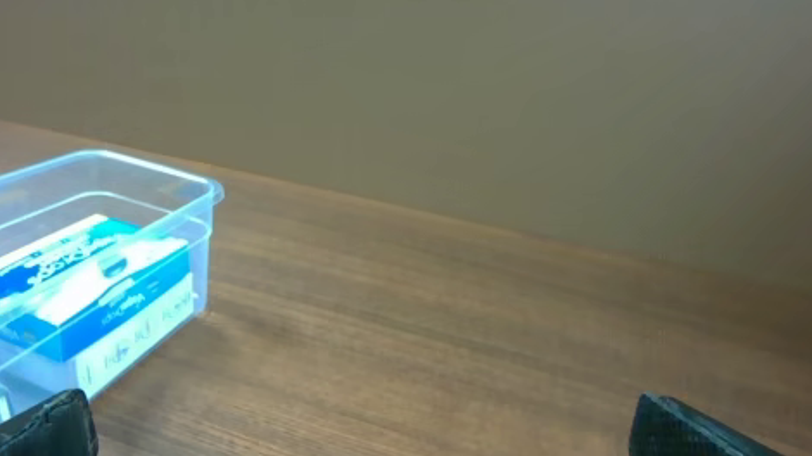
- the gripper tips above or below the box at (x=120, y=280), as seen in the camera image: below
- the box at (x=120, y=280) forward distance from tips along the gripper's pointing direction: 21.3 centimetres
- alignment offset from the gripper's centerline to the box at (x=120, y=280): 15.5 centimetres to the left, 10.2 centimetres down
